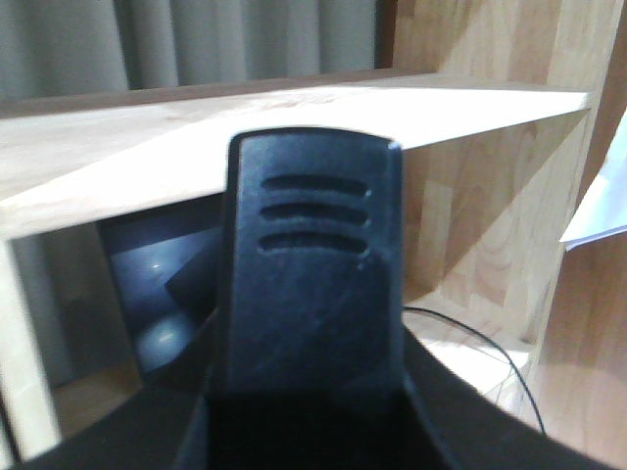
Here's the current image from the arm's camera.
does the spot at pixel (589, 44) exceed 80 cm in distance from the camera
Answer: No.
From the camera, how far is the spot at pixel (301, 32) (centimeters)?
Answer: 72.1
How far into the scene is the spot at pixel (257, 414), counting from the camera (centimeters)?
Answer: 7.9
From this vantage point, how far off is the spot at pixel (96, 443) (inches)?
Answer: 2.7
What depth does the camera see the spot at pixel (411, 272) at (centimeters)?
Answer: 80.3
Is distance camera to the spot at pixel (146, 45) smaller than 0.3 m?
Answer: No.
